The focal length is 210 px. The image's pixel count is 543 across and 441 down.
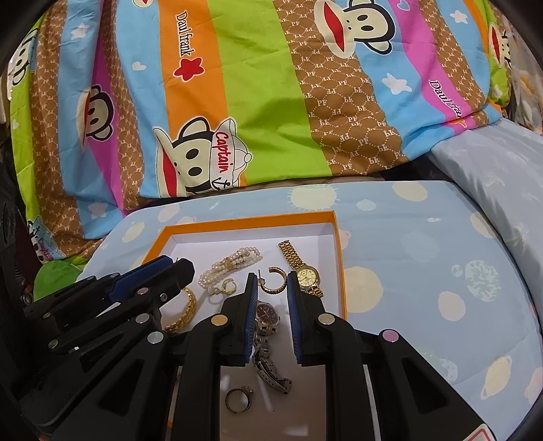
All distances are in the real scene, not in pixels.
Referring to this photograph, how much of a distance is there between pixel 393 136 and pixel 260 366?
0.345m

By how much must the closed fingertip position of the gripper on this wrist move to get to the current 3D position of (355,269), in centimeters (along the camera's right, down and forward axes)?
(7.4, 0.1, 4.8)

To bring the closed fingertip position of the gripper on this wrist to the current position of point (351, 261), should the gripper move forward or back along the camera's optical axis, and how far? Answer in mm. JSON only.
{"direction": "forward", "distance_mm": 56}

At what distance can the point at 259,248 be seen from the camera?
0.728 ft

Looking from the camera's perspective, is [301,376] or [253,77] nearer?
[301,376]

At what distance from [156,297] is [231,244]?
13.9cm

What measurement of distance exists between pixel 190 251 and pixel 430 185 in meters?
0.340

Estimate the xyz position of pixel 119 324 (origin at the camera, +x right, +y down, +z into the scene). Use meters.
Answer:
(-0.071, 0.045, 0.071)

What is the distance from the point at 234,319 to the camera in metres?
0.082

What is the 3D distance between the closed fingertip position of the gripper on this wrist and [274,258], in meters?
0.079

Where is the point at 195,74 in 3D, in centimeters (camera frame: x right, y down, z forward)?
(-16.2, -32.4, 33.5)

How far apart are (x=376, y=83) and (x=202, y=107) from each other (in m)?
0.353

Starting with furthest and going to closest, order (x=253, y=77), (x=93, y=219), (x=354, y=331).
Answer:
(x=93, y=219) > (x=253, y=77) > (x=354, y=331)

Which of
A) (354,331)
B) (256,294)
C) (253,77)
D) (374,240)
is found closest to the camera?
(354,331)

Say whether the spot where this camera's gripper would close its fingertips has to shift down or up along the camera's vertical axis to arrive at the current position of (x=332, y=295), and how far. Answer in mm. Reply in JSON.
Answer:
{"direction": "down", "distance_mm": 19}

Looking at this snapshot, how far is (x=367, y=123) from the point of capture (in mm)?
298

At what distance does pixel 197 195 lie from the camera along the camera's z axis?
16.00 inches

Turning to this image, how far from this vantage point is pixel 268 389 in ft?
0.384

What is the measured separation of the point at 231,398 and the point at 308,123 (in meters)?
0.406

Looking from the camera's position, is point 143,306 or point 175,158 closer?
point 143,306

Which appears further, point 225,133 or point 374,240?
point 225,133

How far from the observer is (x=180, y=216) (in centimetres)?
31.3

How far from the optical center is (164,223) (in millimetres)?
309

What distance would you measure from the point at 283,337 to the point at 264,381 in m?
0.039

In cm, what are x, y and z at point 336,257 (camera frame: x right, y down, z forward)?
(5.8, 2.7, 18.5)

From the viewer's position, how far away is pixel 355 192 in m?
0.260

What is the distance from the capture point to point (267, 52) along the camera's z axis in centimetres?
31.6
